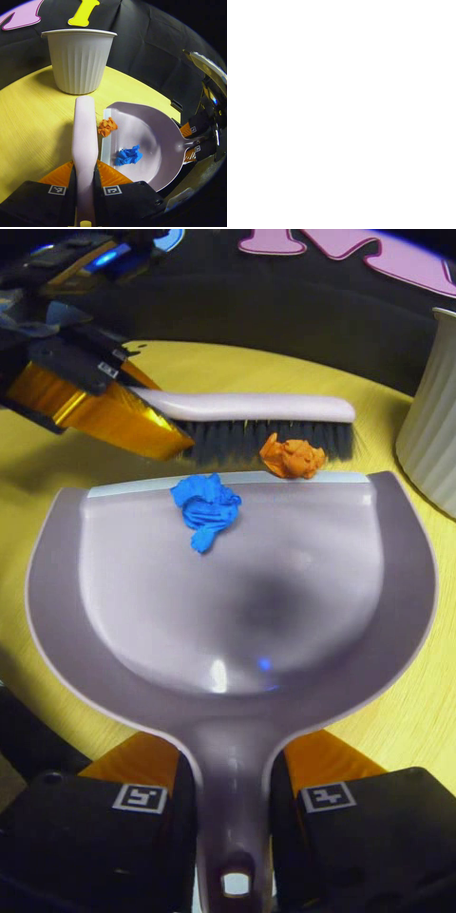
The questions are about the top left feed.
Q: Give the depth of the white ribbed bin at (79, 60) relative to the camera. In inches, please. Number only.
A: 8.7
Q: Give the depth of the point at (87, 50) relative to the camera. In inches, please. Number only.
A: 8.0
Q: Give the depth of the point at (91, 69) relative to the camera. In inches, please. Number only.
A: 10.5
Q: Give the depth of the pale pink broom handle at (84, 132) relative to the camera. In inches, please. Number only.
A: 4.6
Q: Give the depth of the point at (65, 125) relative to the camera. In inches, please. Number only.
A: 9.8
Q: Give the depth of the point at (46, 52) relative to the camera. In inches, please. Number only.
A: 12.9
